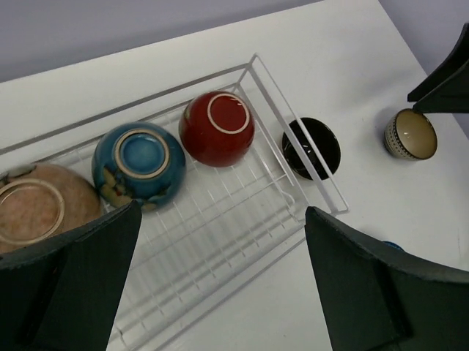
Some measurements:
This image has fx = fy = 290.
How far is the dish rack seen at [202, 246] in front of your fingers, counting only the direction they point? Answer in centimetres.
11.6cm
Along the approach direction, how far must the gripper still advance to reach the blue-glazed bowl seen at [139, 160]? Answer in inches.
5.6in
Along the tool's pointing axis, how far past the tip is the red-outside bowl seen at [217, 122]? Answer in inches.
8.5in
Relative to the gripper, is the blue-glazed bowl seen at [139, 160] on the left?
Yes
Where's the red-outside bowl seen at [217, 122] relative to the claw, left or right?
Left
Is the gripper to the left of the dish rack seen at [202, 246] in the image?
No
